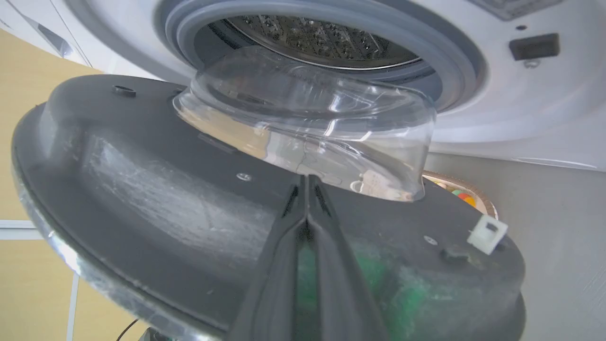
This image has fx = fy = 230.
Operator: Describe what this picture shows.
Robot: A gripper's dark fingers are in front of the open, round door of a white front-loading washing machine.
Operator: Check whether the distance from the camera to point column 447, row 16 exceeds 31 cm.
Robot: No
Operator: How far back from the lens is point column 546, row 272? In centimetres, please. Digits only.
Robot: 42.6
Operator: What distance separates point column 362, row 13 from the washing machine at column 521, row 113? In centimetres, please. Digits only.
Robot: 20.8
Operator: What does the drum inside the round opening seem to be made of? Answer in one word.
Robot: Metal
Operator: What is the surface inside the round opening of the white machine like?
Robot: It is dotted with many small holes or bumps.
